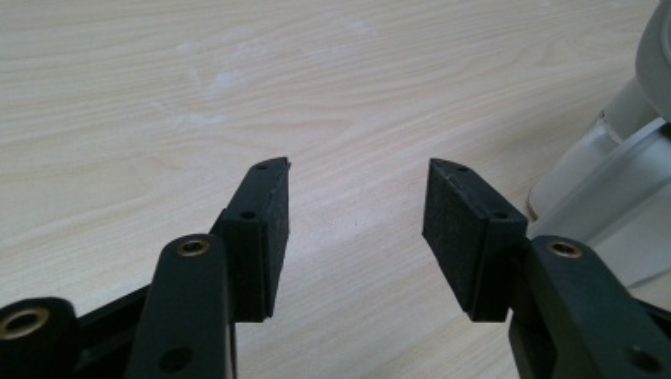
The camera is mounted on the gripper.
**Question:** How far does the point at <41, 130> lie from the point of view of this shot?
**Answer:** ~203 mm

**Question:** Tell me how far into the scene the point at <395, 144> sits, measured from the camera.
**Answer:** ~237 mm

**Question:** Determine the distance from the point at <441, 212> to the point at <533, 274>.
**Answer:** ~35 mm

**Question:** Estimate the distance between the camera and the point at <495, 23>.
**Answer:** ~366 mm

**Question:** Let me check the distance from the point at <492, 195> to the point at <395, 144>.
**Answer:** ~151 mm

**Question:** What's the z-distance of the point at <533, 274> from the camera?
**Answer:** ~72 mm

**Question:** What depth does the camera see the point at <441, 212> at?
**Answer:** ~105 mm

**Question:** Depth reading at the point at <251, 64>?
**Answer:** ~267 mm

